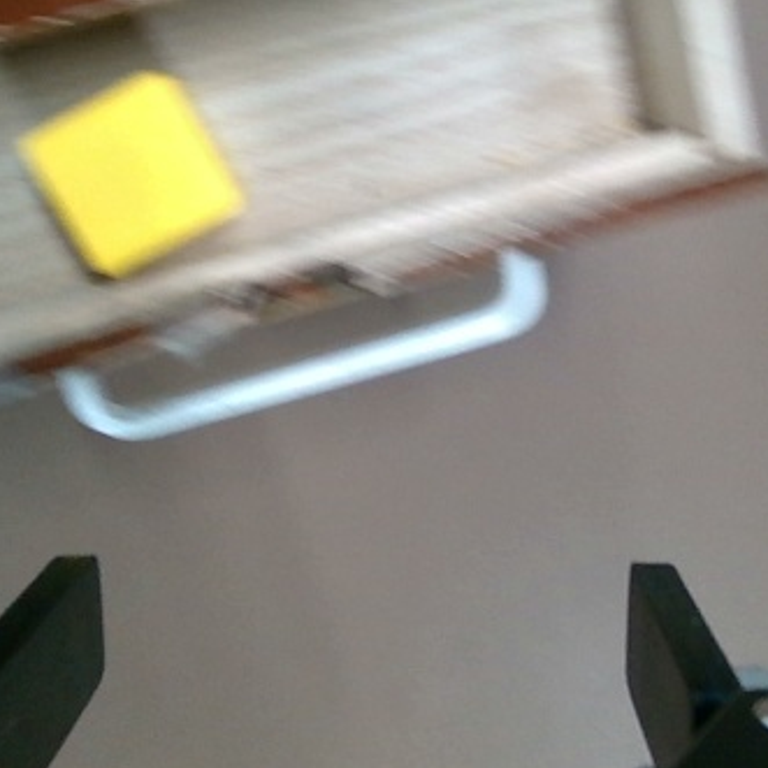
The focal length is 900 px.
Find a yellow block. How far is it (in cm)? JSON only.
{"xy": [135, 179], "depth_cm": 28.3}
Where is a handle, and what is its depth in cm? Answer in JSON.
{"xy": [516, 307], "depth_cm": 32.9}
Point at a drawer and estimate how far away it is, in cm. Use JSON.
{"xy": [423, 103], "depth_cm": 34.0}
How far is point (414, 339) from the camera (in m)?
0.323
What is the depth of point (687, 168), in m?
0.304
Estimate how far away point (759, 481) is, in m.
0.520
